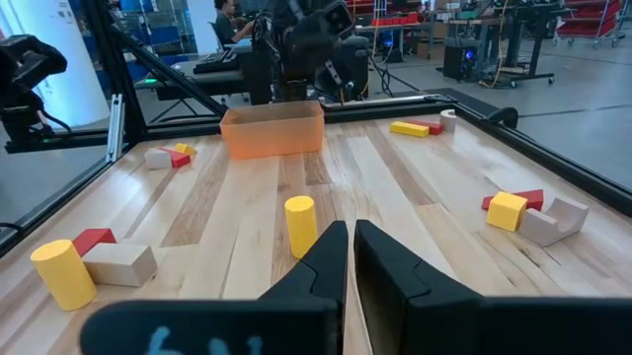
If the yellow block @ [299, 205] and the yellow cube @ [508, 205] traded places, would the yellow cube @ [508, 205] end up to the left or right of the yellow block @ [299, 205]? Left
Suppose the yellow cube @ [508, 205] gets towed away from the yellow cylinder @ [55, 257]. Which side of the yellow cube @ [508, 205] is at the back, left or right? Left
